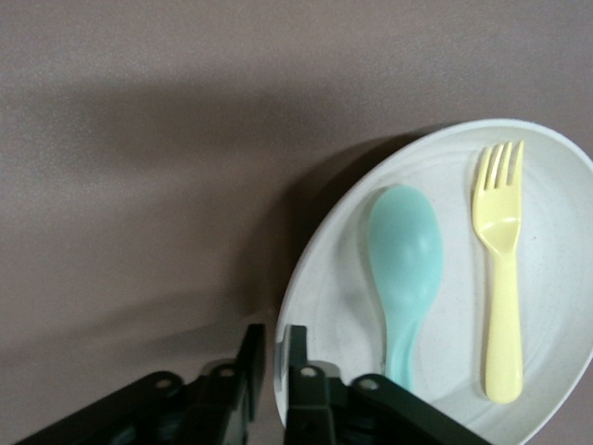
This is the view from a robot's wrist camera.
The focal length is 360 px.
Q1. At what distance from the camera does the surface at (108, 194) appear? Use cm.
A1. Looks like 13.3 centimeters.

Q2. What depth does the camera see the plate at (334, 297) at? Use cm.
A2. It's about 17.0 centimeters away.

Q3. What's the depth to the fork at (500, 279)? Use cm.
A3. The camera is 19.3 centimeters from the fork at (500, 279).

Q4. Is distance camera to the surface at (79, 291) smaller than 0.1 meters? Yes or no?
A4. No.

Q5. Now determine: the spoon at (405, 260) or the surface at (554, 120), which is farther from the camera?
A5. My answer is the surface at (554, 120).

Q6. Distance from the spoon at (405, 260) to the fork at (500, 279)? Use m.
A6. That's roughly 0.071 meters.

